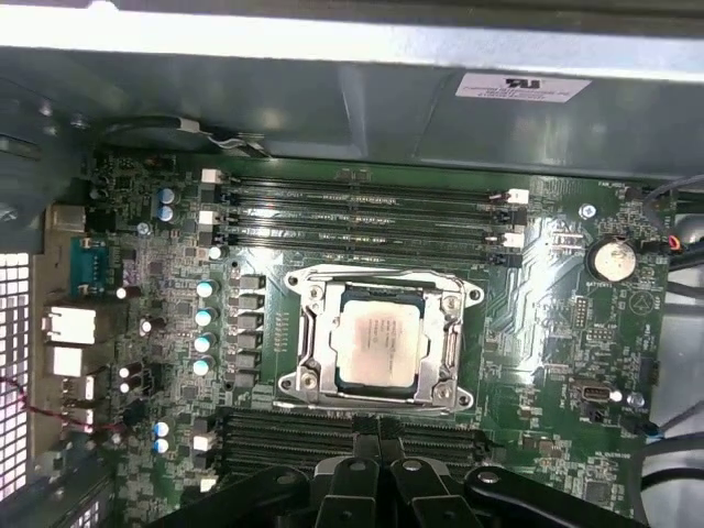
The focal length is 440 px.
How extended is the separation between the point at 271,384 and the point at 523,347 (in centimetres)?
13.7

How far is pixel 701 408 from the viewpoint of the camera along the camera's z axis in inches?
7.07

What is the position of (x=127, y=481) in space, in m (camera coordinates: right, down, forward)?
(-0.129, 0.122, 0.247)

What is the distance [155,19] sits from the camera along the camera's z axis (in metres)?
0.077

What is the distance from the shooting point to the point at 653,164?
0.188m

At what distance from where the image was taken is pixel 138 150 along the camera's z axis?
0.233m

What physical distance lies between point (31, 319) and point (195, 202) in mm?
95

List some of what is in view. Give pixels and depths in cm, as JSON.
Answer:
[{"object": "cpu", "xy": [378, 343], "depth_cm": 22.4}, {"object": "green motherboard", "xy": [539, 319], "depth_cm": 22.7}]

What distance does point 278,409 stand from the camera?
0.239m

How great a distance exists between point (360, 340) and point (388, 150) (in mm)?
96

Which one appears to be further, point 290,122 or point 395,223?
point 395,223

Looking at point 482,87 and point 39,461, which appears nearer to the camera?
point 482,87

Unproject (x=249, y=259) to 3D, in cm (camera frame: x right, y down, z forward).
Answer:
(-5.5, -0.6, 23.3)

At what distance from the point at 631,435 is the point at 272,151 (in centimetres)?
24.2

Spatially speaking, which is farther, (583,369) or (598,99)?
(583,369)

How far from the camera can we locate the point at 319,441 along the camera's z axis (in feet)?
0.771

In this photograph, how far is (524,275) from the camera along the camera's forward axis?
0.741 feet

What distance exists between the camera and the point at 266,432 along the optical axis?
0.236 metres
